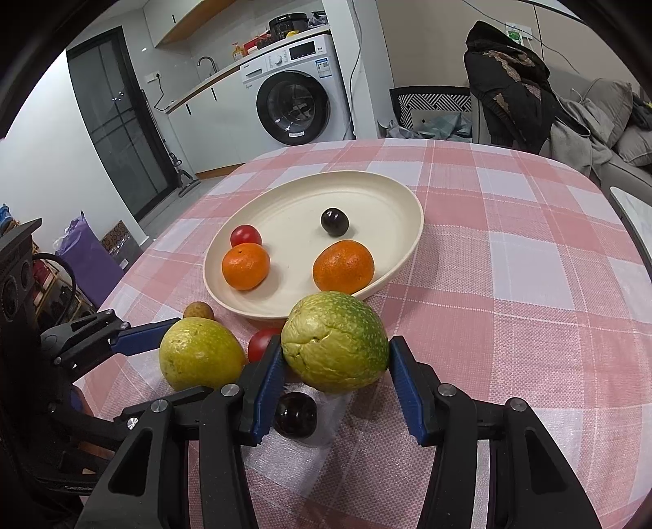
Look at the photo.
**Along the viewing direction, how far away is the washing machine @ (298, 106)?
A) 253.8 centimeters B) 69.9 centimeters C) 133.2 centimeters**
C)

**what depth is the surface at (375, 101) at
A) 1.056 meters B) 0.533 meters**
A)

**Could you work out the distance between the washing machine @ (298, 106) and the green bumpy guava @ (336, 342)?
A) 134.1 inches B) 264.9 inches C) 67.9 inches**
C)

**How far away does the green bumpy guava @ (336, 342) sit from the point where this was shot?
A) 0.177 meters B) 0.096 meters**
B)

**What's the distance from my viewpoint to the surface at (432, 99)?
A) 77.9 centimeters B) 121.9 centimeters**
B)

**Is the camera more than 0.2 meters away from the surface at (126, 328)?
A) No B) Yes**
A)

